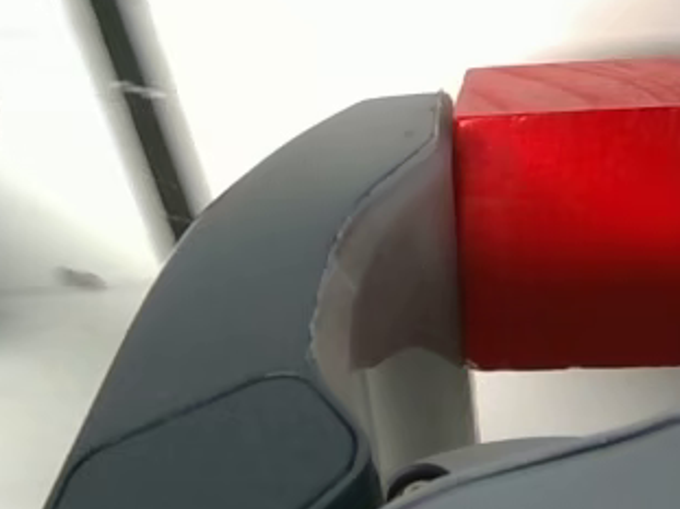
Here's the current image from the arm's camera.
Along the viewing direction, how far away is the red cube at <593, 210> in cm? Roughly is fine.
Approx. 11 cm

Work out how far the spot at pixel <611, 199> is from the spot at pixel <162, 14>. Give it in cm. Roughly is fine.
Approx. 18 cm

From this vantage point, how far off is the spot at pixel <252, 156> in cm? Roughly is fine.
Approx. 27 cm

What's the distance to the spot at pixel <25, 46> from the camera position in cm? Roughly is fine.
Approx. 27 cm

